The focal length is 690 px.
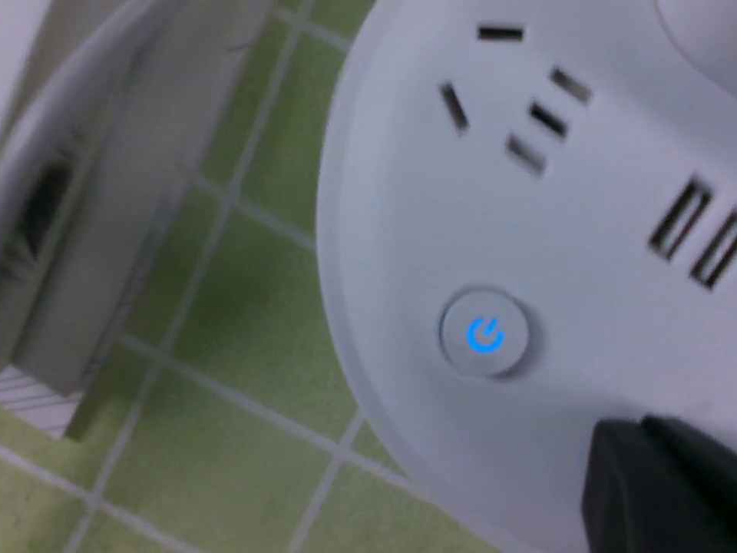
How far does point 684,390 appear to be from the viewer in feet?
0.408

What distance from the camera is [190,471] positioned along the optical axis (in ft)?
0.531

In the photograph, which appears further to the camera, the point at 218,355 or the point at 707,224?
the point at 218,355

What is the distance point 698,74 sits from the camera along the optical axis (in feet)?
0.400

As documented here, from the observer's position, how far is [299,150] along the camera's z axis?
15.3 cm

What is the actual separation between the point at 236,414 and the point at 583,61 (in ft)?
0.342

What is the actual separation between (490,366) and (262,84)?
0.078m

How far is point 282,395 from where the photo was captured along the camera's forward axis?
15.9cm

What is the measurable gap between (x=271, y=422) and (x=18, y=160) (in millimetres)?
77

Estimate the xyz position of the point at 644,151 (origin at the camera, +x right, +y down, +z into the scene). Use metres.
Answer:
(0.048, -0.022, 0.123)

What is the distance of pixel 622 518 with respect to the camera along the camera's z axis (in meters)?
0.101

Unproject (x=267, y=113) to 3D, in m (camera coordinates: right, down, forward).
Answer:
(-0.022, -0.036, 0.153)

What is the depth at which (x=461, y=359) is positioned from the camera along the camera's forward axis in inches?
4.99

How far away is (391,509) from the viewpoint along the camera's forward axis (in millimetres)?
161

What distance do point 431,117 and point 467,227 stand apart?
21mm

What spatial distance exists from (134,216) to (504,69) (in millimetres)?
82

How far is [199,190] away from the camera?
15.4cm

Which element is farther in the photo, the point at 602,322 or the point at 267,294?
the point at 267,294

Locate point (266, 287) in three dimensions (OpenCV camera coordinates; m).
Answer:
(-0.023, 0.003, 0.156)

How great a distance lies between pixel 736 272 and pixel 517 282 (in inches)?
1.50
